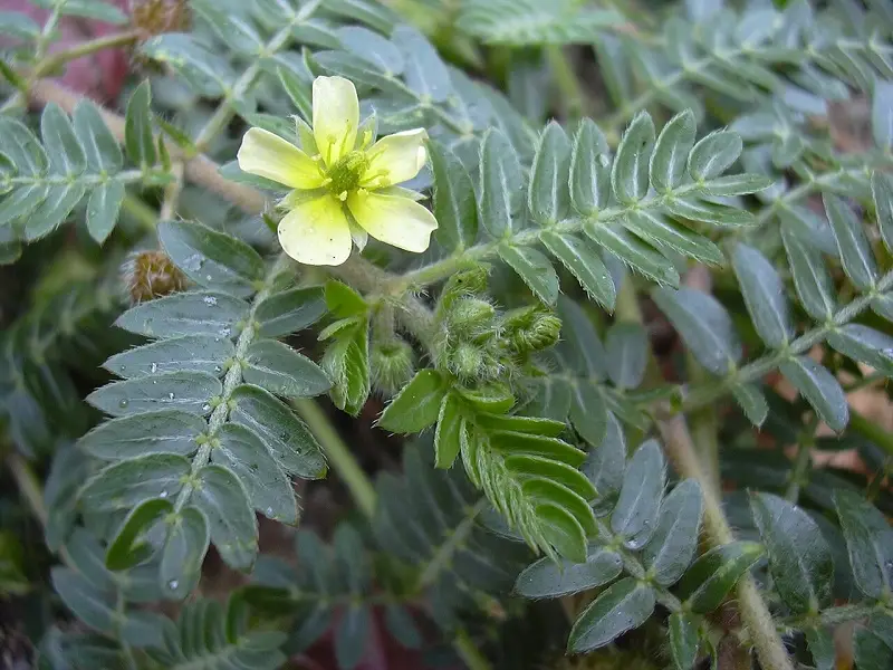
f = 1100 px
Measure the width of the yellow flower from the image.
For the yellow flower, the width is 1.6 centimeters.
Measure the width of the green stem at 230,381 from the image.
For the green stem at 230,381, the width is 0.1 centimeters.
